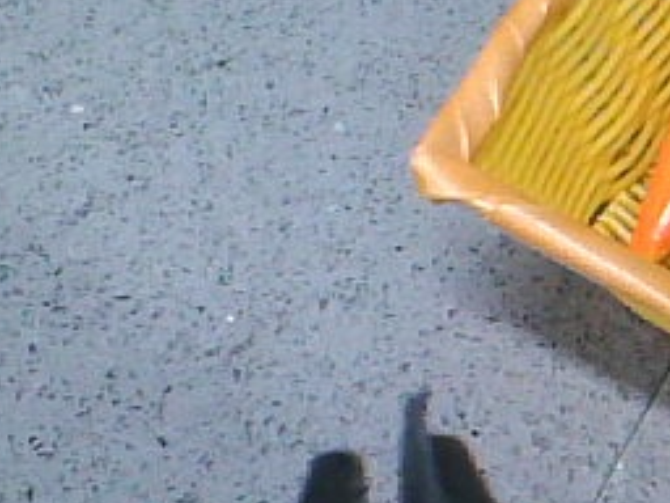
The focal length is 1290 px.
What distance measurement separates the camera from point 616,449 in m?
0.333

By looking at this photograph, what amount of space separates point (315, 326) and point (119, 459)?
6.3cm

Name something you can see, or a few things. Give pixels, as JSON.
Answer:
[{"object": "yellow basket", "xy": [587, 213]}]

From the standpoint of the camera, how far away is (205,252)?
367mm

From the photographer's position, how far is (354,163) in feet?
1.255

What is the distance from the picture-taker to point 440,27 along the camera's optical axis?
41.1 cm

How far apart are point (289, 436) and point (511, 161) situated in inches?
3.61

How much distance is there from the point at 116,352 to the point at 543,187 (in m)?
0.123

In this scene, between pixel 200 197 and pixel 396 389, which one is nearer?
pixel 396 389

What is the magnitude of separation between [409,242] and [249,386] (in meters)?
0.063

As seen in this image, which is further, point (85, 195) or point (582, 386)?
point (85, 195)

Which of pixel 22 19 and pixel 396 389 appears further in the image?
pixel 22 19

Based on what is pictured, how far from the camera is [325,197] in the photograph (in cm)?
37.7

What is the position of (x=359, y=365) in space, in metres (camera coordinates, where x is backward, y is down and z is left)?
(-0.347, 0.030, -0.007)

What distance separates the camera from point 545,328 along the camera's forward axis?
35.1 centimetres

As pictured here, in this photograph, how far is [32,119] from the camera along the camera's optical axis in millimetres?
395

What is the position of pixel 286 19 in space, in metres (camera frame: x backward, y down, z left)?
(-0.414, -0.075, 0.016)

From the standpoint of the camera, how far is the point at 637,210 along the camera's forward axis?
35.4cm
